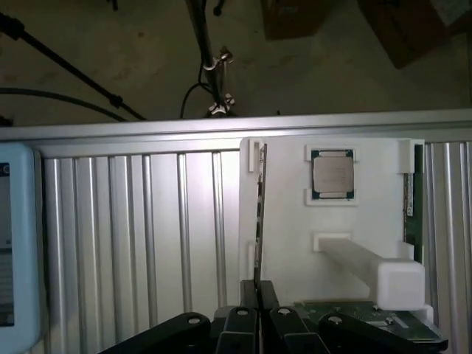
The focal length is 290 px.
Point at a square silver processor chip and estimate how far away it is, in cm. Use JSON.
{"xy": [333, 166], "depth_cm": 30.6}
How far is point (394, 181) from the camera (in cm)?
31.8
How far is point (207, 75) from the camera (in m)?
0.535
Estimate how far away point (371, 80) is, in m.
1.192
